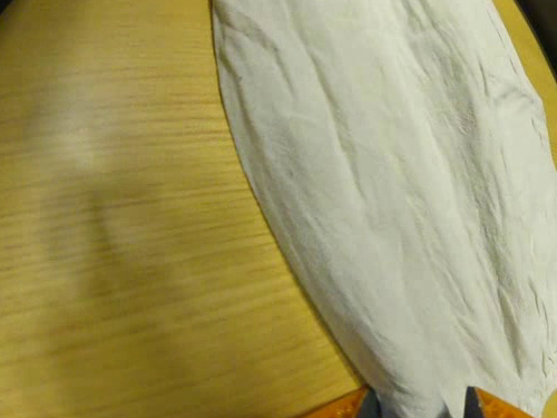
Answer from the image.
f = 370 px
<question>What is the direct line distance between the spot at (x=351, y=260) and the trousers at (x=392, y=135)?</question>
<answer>7 cm</answer>
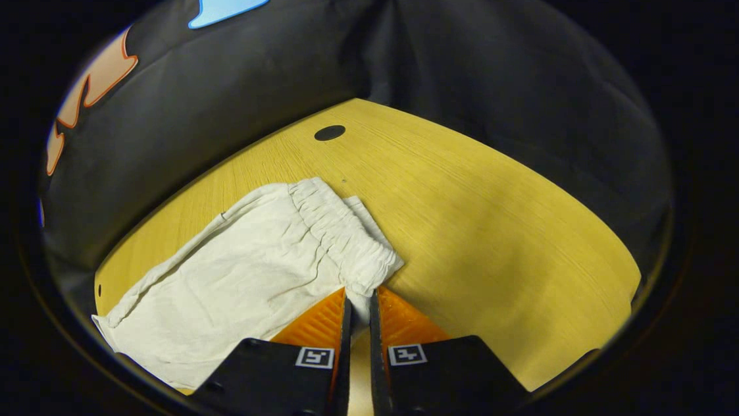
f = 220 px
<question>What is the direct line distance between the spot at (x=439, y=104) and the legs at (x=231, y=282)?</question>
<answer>69 cm</answer>
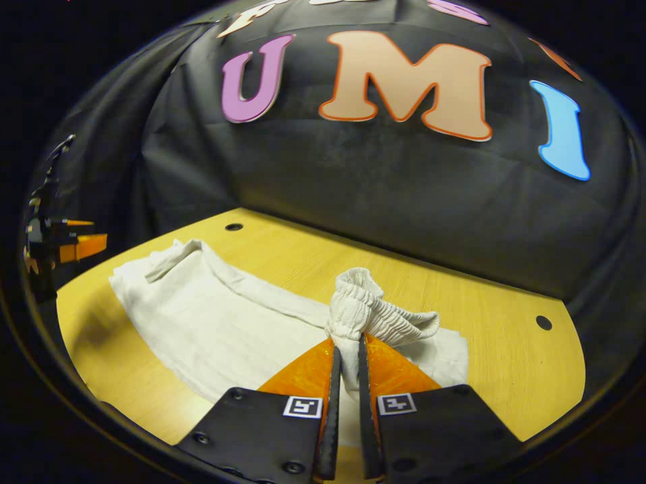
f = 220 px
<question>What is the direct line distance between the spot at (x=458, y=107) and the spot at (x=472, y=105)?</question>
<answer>4 cm</answer>
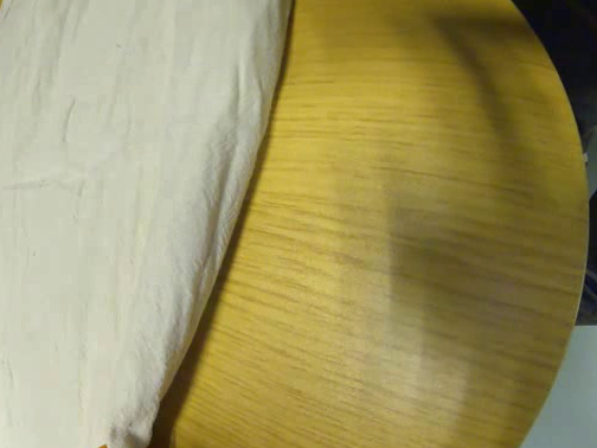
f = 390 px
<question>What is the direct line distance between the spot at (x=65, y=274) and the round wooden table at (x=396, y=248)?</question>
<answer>13 cm</answer>
